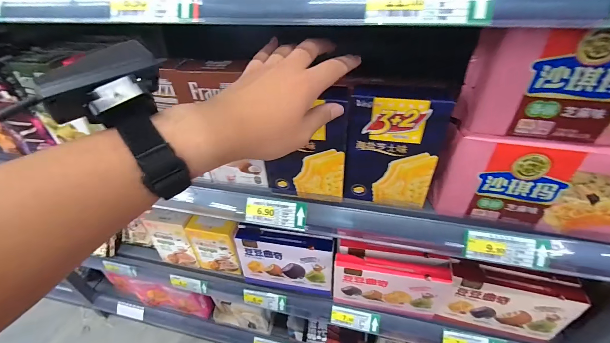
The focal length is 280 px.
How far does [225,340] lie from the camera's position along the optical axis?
2.671 feet

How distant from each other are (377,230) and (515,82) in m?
0.251

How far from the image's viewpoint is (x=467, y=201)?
351 mm

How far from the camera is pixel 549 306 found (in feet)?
1.403

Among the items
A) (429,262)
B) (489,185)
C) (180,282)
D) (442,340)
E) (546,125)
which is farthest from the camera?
(180,282)

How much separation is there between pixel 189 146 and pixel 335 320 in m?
0.507

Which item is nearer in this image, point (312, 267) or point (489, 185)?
point (489, 185)

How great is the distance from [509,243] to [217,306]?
72.0 centimetres

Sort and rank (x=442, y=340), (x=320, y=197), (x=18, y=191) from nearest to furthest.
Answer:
(x=18, y=191)
(x=320, y=197)
(x=442, y=340)

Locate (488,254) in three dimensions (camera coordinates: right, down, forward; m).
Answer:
(0.235, 0.106, 0.358)

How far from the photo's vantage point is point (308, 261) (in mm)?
517

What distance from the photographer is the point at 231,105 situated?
0.213 metres

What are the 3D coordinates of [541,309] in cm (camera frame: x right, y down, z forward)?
(36.7, 21.4, 43.4)

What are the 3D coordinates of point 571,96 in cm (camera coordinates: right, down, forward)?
(25.2, -7.1, 26.4)

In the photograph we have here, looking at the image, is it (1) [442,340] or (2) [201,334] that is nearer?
(1) [442,340]

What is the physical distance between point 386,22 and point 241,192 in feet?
1.006

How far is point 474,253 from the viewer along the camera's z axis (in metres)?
0.363

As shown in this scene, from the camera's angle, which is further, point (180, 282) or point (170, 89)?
point (180, 282)

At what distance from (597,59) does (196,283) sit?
720 mm

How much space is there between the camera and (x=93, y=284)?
913 mm

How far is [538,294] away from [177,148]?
0.542m

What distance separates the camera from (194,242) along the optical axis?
58.5 cm

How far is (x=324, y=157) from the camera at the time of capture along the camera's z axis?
0.356 m
